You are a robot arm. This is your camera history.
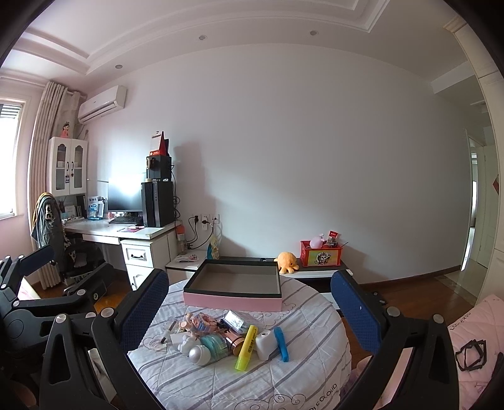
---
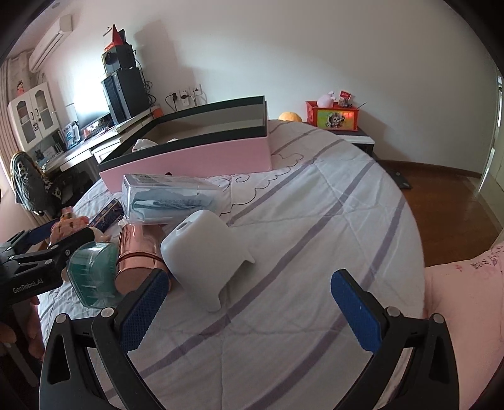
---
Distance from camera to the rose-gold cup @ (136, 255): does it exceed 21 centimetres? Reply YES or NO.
NO
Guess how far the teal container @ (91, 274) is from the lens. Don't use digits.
Eleven centimetres
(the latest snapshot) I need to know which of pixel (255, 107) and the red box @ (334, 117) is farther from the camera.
The red box @ (334, 117)
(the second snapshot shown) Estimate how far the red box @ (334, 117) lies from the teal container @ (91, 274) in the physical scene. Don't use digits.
One hundred thirty-three centimetres
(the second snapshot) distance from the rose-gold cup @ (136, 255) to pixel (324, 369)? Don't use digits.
Fourteen centimetres
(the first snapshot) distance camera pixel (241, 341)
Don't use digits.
Thirty-four centimetres
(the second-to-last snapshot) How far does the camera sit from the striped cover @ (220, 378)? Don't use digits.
Twenty-seven centimetres
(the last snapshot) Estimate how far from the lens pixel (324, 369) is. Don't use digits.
Eight centimetres
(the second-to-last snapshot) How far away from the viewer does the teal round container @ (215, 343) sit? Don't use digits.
Thirty-three centimetres
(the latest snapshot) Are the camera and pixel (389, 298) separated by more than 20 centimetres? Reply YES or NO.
NO
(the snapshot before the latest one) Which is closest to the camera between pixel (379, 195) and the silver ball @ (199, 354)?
The silver ball @ (199, 354)
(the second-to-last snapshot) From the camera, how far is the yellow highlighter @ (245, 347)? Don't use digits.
Thirty-two centimetres
